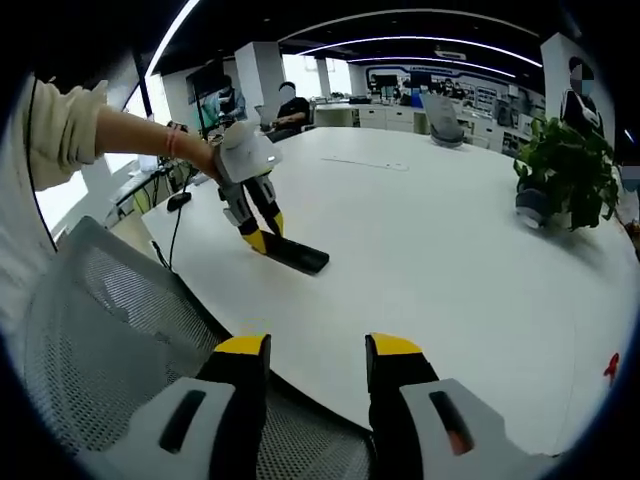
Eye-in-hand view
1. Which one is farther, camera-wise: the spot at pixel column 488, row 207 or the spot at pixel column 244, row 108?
the spot at pixel column 244, row 108
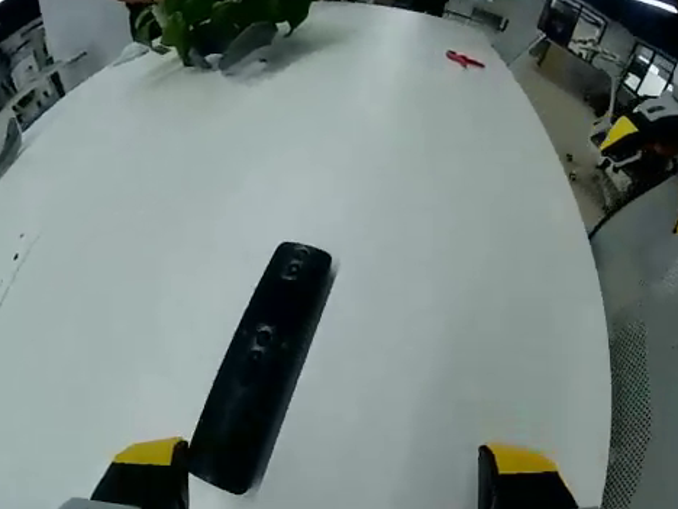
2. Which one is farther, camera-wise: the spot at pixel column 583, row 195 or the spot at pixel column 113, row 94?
the spot at pixel column 583, row 195
